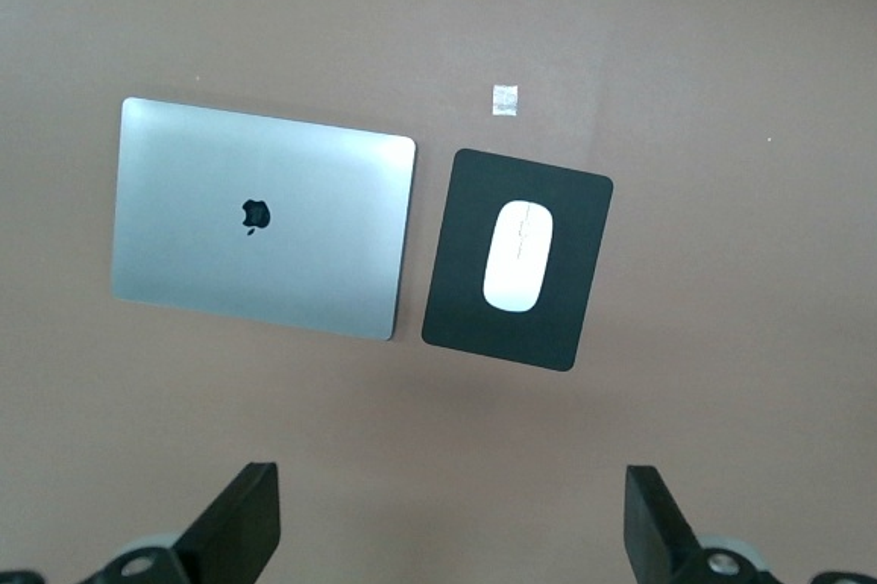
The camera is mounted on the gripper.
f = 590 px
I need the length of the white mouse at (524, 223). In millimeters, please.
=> 113 mm
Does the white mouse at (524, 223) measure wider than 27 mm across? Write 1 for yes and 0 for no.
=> 1
